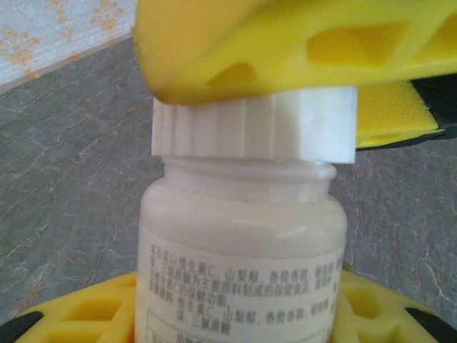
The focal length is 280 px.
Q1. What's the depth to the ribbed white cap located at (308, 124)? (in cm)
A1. 4.8 cm

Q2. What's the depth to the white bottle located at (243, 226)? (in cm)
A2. 4.8 cm

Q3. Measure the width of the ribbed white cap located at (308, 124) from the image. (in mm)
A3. 10 mm

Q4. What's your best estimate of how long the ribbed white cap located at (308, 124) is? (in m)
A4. 0.042 m

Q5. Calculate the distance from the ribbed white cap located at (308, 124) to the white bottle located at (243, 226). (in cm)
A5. 2.1 cm

